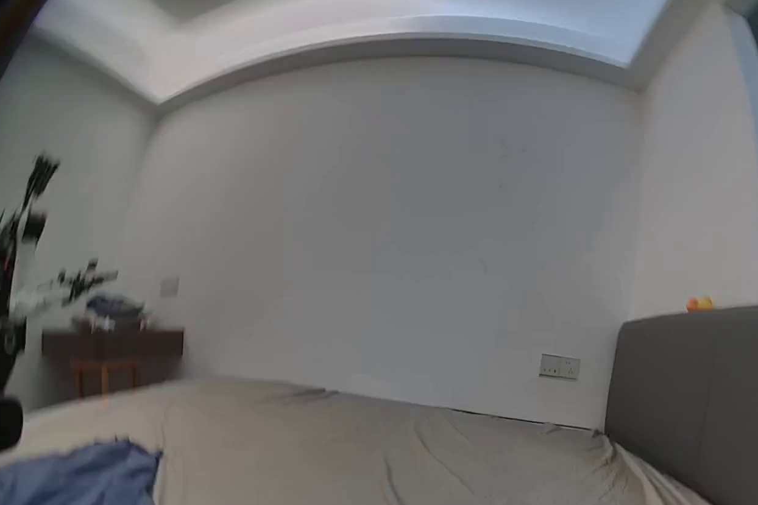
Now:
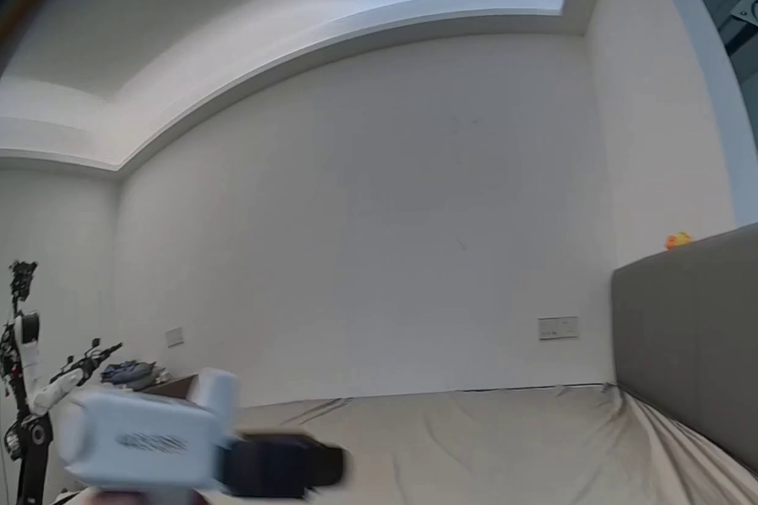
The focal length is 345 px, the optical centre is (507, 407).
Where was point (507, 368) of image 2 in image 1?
[501, 396]
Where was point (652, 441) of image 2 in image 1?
[648, 490]
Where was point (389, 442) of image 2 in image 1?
[378, 443]
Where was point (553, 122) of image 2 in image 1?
[596, 169]
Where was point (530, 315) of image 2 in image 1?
[534, 349]
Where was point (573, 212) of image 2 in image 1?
[596, 259]
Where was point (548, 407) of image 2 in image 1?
[540, 441]
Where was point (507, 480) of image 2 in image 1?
[508, 503]
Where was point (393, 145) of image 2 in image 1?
[440, 151]
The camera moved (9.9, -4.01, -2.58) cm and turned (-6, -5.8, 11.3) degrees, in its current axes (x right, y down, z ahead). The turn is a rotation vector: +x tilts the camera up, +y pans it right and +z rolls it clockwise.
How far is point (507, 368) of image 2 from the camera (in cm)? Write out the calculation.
Same point in image 1: (501, 396)
Lens distortion: small
Without the rotation = (501, 396) rotated by (6, 5.8, -11.3) degrees = (530, 358)
Shift in x = 530 - 507 = 23 px
Pixels from centre = 530 - 507 = 23 px
Depth = (focal length · move right - pixels from centre · move ahead) / shift = (345 · 9.9 - 23 · (-2.58)) / 23 = (3415.5 - (-59.34)) / 23 = 3474.84 / 23 = 151.1 cm
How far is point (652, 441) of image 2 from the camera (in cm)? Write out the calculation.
Same point in image 1: (648, 490)
Lens distortion: too large to triangulate
Estimated depth ≈ 81.2 cm
